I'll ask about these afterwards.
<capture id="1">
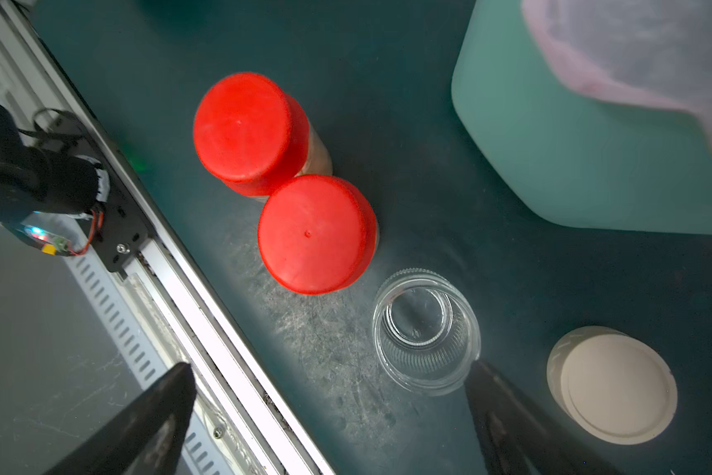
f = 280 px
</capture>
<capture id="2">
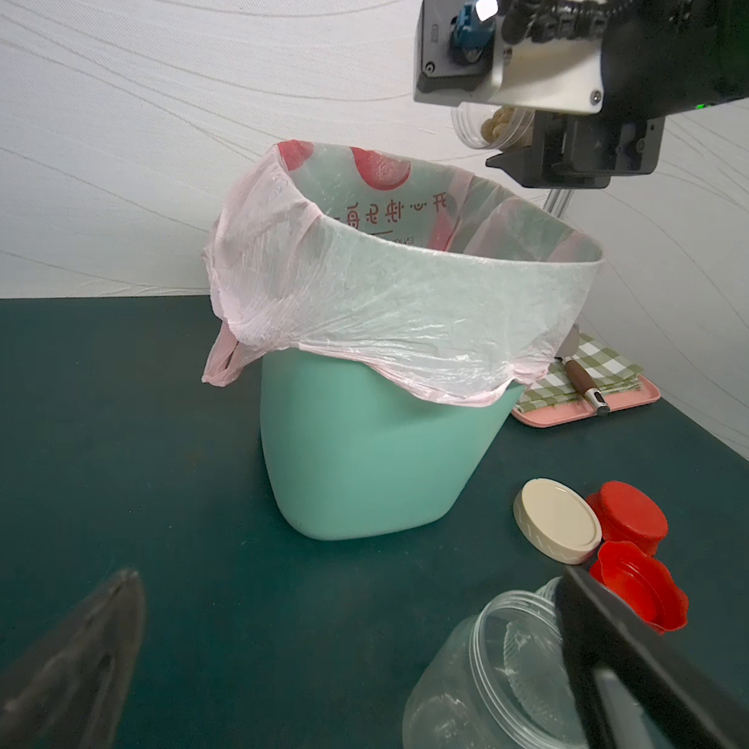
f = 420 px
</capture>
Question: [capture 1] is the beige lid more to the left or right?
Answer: right

